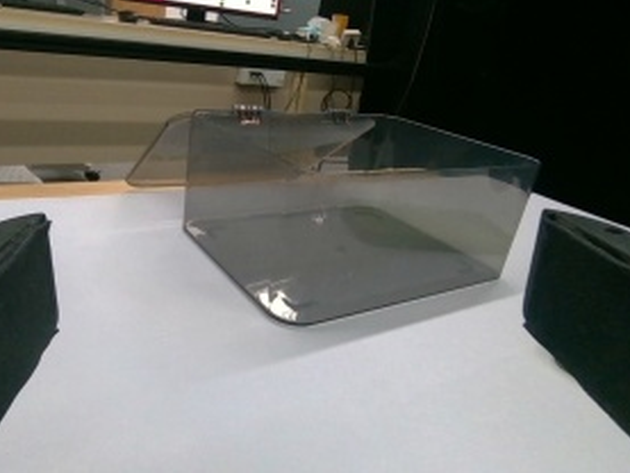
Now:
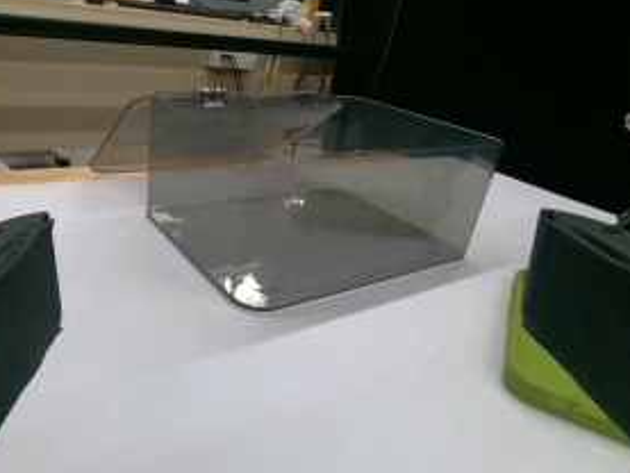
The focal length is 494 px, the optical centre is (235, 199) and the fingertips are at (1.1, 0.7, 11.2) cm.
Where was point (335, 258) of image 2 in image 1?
[369, 274]
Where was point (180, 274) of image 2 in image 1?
[217, 287]
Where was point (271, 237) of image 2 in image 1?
[307, 253]
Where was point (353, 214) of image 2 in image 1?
[388, 232]
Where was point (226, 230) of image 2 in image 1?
[262, 245]
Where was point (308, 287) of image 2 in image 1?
[343, 303]
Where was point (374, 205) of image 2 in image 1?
[408, 224]
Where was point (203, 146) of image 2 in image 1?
[242, 163]
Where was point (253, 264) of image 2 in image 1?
[289, 279]
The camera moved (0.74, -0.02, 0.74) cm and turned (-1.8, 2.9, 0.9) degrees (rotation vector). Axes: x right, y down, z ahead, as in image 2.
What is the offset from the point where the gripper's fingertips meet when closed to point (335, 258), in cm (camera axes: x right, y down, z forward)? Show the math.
In image 1: (369, 274)
Lens distortion: small
With the camera's turn undone = (369, 274) rotated by (1.8, -2.9, -0.9) degrees = (343, 255)
Shift in x = 343 - 335 = 8 px, too small to triangulate
Depth: about 30.6 cm
Right of the camera = (x - centre x) * depth / focal length = (335 - 235) * 30.6 / 494 = 6.2 cm
Down from the camera = (y - centre y) * depth / focal length = (258 - 199) * 30.6 / 494 = 3.7 cm
Offset = (right, down, depth) - fingertips = (6.2, 3.7, 30.6) - (1.1, 0.7, 11.2) = (5.1, 3.0, 19.4) cm
If I closed now, would that point be between the fingertips? no
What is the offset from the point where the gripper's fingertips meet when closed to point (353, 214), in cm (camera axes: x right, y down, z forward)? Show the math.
In image 1: (388, 232)
Lens distortion: small
With the camera's turn undone = (388, 232) rotated by (1.8, -2.9, -0.9) degrees = (361, 214)
Shift in x = 361 - 353 = 8 px, too small to triangulate
Depth: about 30.1 cm
Right of the camera = (x - centre x) * depth / focal length = (353 - 235) * 30.1 / 494 = 7.2 cm
Down from the camera = (y - centre y) * depth / focal length = (214 - 199) * 30.1 / 494 = 0.9 cm
Offset = (right, down, depth) - fingertips = (7.2, 0.9, 30.1) - (1.1, 0.7, 11.2) = (6.1, 0.2, 18.9) cm
If I closed now, would that point be between the fingertips? no
